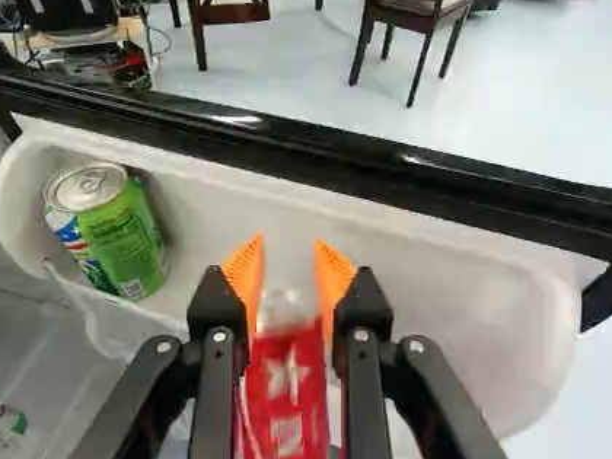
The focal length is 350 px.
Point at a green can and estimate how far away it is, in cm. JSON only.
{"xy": [107, 198], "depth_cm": 25.0}
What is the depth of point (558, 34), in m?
2.592
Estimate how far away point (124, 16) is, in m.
1.476
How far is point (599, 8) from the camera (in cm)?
308.4
